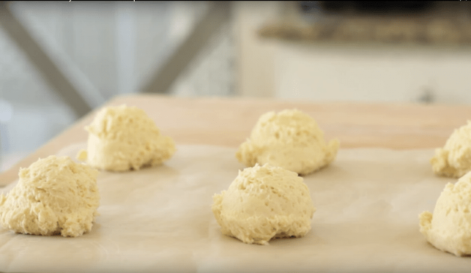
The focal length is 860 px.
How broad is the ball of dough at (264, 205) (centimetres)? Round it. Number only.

5

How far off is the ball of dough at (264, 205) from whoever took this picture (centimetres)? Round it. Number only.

45

